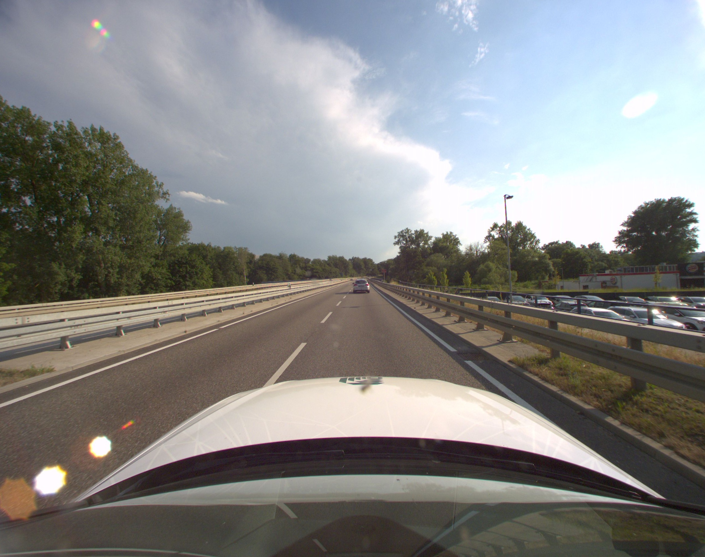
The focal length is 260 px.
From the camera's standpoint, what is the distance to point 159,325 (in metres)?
9.88

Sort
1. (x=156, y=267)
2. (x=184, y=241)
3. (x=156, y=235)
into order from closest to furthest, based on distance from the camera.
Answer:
(x=156, y=235) → (x=156, y=267) → (x=184, y=241)

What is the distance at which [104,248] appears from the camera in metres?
52.3

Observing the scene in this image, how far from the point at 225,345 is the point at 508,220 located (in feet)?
71.4

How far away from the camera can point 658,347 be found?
111 inches

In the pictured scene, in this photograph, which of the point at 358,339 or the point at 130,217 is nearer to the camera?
the point at 358,339

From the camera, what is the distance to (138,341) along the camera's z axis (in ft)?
23.3

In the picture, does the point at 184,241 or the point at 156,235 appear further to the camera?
the point at 184,241

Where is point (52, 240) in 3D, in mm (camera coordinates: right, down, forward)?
(-57319, -6841, 49656)

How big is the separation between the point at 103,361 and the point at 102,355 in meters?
0.59

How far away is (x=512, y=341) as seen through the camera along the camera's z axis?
611cm

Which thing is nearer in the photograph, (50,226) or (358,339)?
(358,339)

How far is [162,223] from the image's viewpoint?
218ft

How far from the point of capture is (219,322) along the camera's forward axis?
1021 cm

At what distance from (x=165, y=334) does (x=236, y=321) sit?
298 centimetres

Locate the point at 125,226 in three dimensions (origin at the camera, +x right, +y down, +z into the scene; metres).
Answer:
(-46.20, -9.95, 52.46)

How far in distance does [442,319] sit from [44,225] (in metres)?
66.9

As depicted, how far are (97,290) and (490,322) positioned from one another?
69338 millimetres

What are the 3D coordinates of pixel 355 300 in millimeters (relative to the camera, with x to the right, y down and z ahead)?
(-121, 1769, 19629)

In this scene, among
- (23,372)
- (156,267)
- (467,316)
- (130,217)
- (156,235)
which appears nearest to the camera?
(23,372)

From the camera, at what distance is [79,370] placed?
4774 millimetres

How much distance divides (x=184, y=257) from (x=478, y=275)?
79.1 metres

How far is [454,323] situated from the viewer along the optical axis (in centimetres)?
866
